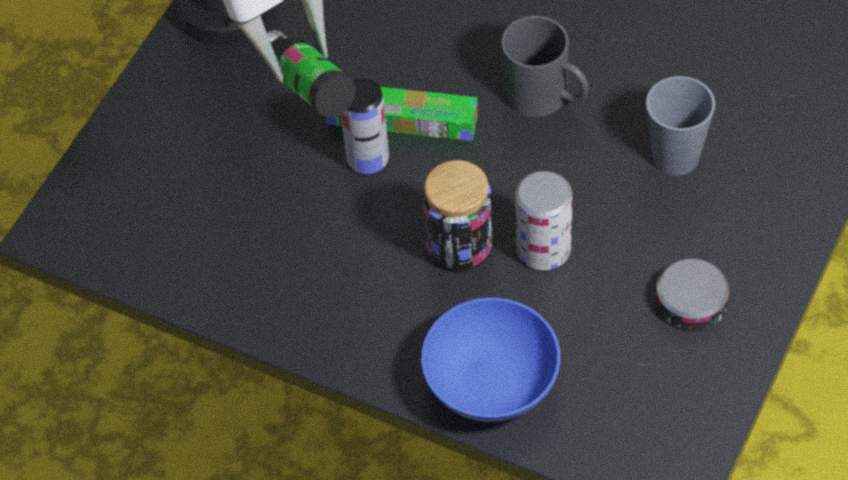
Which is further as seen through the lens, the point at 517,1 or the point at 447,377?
the point at 517,1

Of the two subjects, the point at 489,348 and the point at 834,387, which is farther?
the point at 834,387

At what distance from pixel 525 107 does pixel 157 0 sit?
1269mm

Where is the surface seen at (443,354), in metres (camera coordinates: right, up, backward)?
(0.023, -0.134, -2.545)

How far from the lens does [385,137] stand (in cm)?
268.3

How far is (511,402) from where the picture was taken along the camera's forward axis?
8.272 ft

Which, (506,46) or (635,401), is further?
(506,46)

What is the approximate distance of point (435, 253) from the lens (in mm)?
2615

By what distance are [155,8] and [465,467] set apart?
1.069 meters

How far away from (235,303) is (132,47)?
1.260 m

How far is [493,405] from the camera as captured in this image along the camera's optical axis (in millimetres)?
2521

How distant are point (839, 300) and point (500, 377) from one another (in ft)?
3.453

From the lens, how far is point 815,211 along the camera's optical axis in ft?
8.726

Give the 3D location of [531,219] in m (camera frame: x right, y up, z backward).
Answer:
(0.126, 0.024, -2.540)

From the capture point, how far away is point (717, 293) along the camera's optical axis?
2.558m

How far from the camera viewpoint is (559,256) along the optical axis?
2608 mm

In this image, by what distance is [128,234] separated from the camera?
2.684 metres
